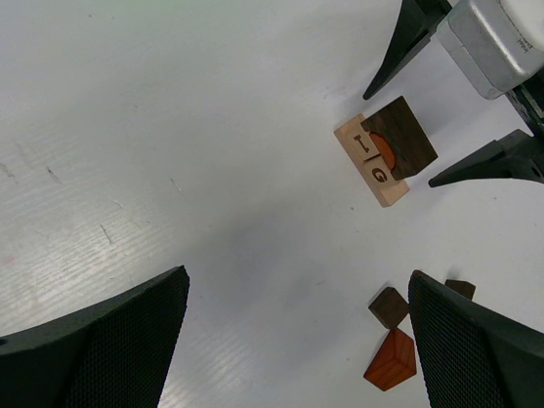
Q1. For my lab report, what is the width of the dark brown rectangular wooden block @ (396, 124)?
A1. 3.8 cm

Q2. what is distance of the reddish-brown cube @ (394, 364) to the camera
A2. 34.8 cm

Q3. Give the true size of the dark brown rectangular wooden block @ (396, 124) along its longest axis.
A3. 5.9 cm

